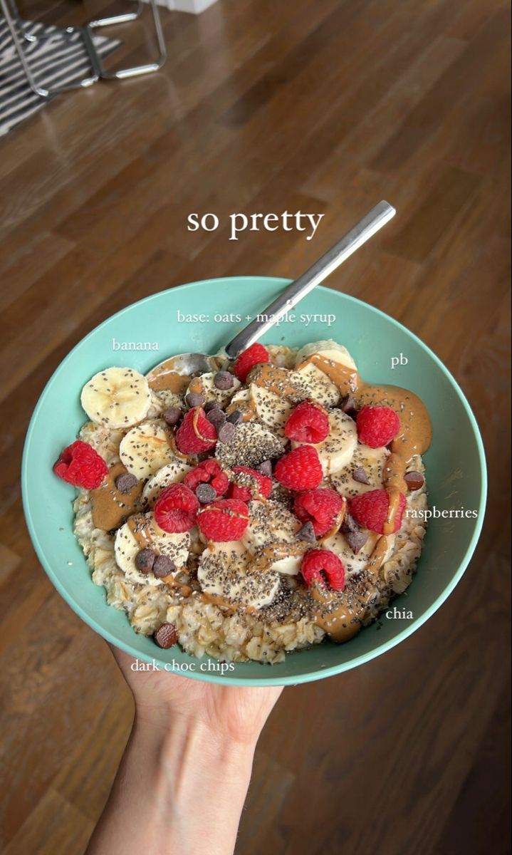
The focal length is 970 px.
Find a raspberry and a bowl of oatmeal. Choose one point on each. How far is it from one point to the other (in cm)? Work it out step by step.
Raspberry: pixel (375, 510), depth ≈ 41.2 cm
Bowl of oatmeal: pixel (255, 486), depth ≈ 42.0 cm
Gap in the image plane ≈ 5.2 cm
Depth gap = 42.0 − 41.2 = 0.8 cm
Straight-line distance = √(gap in the image plane² + depth gap²) = √(5.2² + 0.8²) = 5.3 cm
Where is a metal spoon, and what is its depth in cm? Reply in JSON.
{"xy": [283, 299], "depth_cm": 46.3}
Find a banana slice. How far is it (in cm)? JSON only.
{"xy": [235, 576], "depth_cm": 41.2}
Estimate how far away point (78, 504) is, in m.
0.444
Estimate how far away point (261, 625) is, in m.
0.417
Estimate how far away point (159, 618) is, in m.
0.423
